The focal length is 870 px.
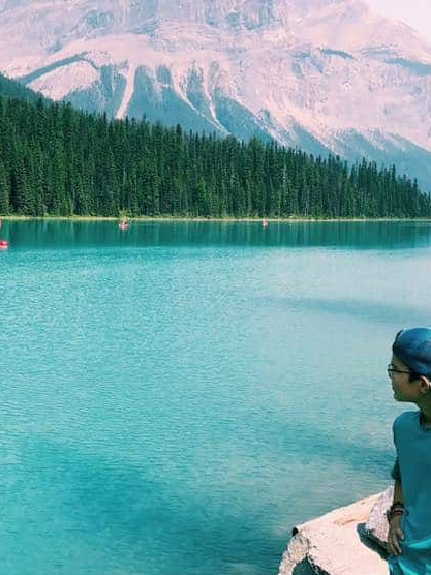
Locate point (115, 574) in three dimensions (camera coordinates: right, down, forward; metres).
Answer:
(-2.15, 6.16, 18.68)

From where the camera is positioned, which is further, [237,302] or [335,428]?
[237,302]

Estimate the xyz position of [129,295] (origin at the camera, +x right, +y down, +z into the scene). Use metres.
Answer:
(-6.65, 0.62, 67.35)

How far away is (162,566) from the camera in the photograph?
19.1 meters

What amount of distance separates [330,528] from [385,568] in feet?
4.97

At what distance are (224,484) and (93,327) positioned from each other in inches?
1119

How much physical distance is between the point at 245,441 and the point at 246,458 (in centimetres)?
195

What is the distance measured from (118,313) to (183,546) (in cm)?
3817

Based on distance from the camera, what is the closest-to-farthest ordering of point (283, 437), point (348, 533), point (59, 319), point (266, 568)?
point (348, 533) < point (266, 568) < point (283, 437) < point (59, 319)

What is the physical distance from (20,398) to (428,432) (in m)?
29.3

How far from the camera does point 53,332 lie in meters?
49.3

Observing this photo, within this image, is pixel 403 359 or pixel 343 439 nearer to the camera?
pixel 403 359

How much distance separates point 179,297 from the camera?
221 ft

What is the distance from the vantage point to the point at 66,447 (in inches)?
1101

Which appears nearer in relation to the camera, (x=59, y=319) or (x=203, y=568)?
(x=203, y=568)

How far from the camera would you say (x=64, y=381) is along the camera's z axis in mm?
37345

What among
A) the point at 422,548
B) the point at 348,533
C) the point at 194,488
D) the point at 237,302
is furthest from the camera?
the point at 237,302

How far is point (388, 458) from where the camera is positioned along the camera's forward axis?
27.7 meters

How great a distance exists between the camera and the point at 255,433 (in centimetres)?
2999

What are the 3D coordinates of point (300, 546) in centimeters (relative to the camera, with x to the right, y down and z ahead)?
(142, 435, 1476)

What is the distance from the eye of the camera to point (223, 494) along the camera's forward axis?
77.7 ft

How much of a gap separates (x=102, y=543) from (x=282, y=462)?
795cm

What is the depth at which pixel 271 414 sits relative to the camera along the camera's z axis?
108ft
